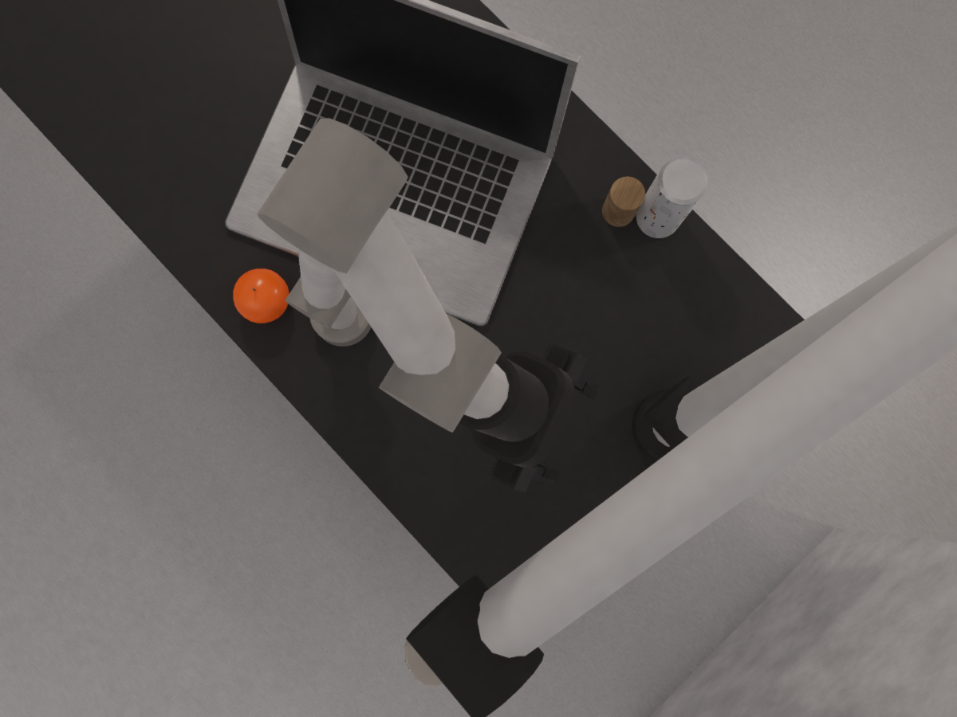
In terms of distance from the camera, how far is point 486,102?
985 millimetres

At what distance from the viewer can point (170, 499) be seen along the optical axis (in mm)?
1611

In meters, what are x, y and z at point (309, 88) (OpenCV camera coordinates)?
(-0.205, -0.329, 1.061)

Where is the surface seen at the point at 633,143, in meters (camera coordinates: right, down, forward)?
(0.304, -0.421, 1.713)

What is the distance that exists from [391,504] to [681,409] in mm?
348

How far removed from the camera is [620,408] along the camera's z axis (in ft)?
3.344

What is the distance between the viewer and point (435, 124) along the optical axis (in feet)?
3.462

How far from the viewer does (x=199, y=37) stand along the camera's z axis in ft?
3.553

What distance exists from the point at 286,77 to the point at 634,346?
0.537 meters

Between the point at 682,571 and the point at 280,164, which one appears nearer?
the point at 280,164

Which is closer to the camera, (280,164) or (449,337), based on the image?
(449,337)

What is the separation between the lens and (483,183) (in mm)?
1044

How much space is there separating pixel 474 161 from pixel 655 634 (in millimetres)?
965

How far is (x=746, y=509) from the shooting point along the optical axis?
1.613 meters

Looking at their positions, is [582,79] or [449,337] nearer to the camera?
[449,337]

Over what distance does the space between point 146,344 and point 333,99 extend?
80.0cm

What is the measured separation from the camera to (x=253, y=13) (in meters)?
1.088

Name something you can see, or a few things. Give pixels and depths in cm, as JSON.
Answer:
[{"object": "can", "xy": [671, 197], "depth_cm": 91.7}]
